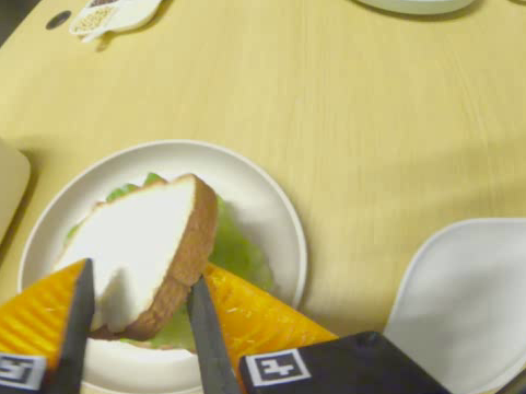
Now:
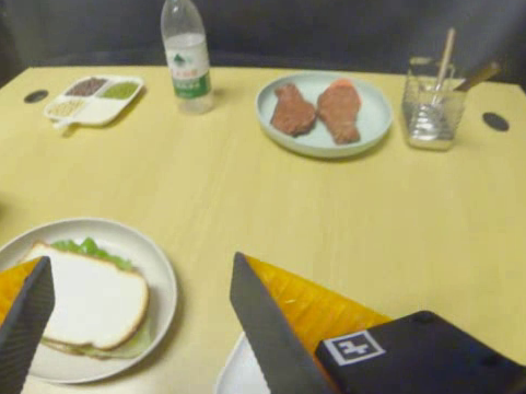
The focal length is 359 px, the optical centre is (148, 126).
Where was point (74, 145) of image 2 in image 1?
[112, 57]
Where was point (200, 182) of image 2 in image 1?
[286, 65]
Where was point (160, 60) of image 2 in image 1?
out of view
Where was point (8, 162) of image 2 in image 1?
[41, 96]
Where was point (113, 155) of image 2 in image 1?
[165, 57]
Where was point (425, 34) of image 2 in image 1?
out of view
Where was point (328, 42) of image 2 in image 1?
out of view
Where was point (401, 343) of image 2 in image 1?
on the gripper
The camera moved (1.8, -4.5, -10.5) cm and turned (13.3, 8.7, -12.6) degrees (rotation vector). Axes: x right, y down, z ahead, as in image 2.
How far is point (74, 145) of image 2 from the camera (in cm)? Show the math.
Match in image 1: (112, 57)
Lens distortion: too large to triangulate
Depth by eye ~ 55.6 cm
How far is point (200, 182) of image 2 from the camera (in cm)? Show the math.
Match in image 1: (286, 65)
Lens distortion: too large to triangulate
Depth by eye ~ 44.1 cm
